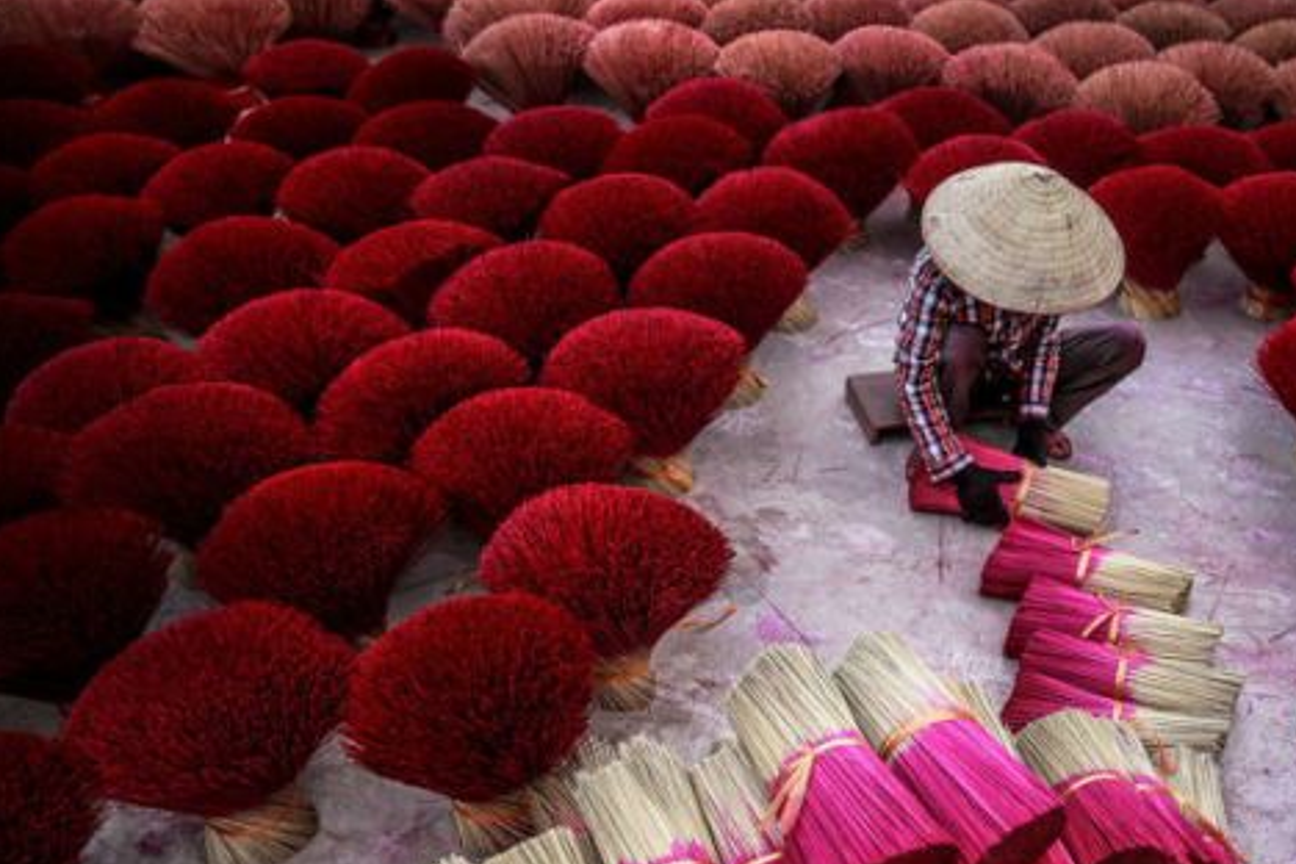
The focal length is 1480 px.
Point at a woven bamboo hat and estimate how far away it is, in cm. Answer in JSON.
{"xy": [1023, 239], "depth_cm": 265.4}
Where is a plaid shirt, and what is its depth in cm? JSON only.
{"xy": [1003, 353], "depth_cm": 309.5}
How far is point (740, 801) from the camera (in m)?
2.04
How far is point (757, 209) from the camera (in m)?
3.34
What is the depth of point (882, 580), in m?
2.93
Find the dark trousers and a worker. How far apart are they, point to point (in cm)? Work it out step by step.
Dark trousers: pixel (1070, 386), depth ≈ 328.4 cm
Worker: pixel (1006, 322), depth ≈ 301.7 cm
Difference across the image ≈ 19.6 cm
Depth difference = 328.4 - 301.7 = 26.7 cm
Distance = √(difference across the image² + depth difference²) = √(19.6² + 26.7²) = 33.1 cm
